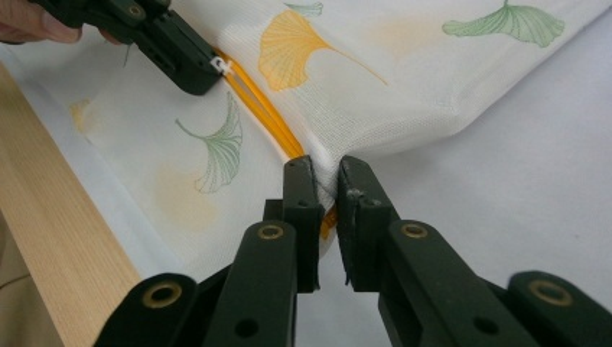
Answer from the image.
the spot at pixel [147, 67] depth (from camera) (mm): 225
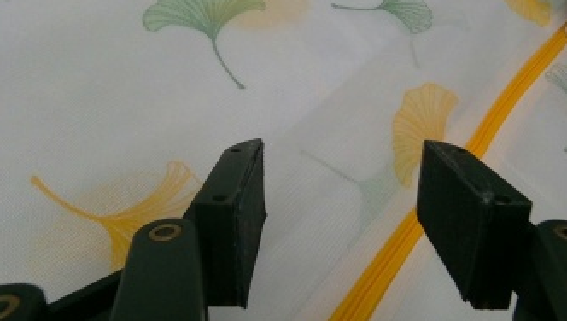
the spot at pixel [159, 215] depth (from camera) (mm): 141
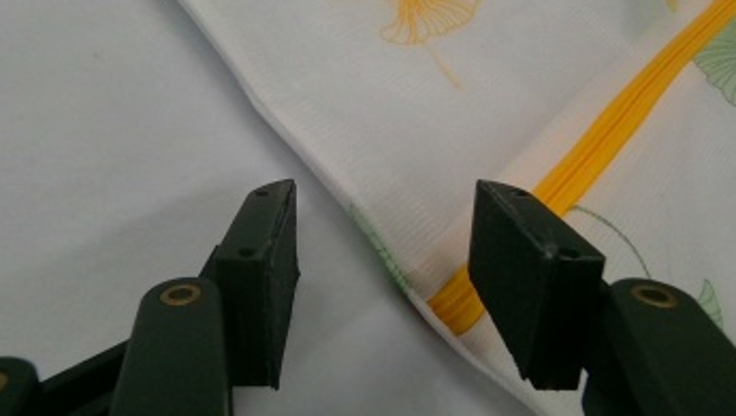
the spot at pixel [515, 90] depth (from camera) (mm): 154
